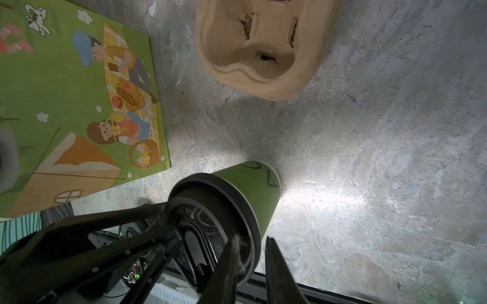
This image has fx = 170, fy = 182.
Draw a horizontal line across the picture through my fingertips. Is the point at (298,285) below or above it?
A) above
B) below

B

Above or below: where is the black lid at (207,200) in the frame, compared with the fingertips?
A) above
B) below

A

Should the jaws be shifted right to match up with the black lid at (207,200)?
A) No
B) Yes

A

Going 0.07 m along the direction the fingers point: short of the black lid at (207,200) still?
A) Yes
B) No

B

